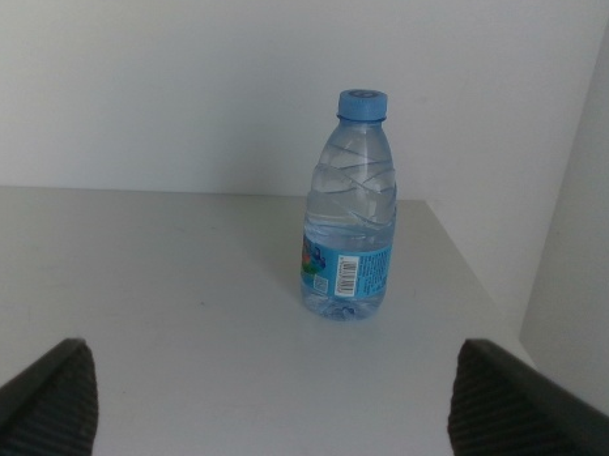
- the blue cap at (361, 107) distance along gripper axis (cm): 28
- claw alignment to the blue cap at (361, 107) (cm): right 7 / up 1
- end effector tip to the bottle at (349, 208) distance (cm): 30
